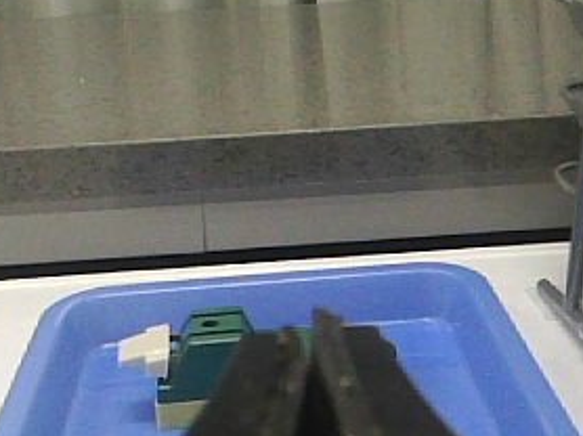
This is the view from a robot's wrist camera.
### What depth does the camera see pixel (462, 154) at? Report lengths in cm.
That's 71.9 cm.

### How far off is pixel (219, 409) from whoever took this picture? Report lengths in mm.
Somewhere near 101 mm.

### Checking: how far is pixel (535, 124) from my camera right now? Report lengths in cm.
Its depth is about 71.0 cm.

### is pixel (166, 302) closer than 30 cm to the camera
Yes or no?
No

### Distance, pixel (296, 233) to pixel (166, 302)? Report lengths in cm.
~15.0 cm

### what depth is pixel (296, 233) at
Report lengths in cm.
The camera is 74.5 cm from pixel (296, 233).

